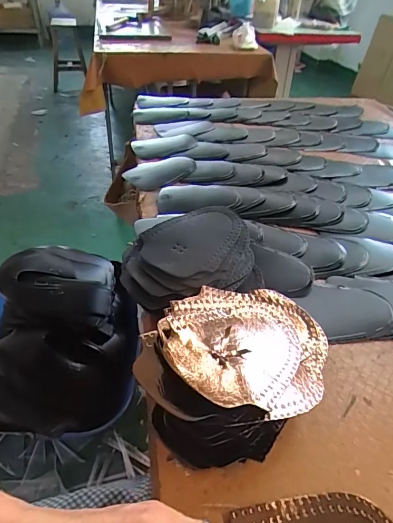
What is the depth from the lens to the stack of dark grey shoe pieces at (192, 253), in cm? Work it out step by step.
Edges: (120, 276), (252, 248)
True size parallel to the image plane ≈ 16.3 cm
Size in pixels = √((252 − 120)² + (276 − 248)²) = 135 px
Focal length ≈ 380 px
Depth = focal length × true size ÷ size in pixels = 380 × 16.3 ÷ 135 = 45.9 cm
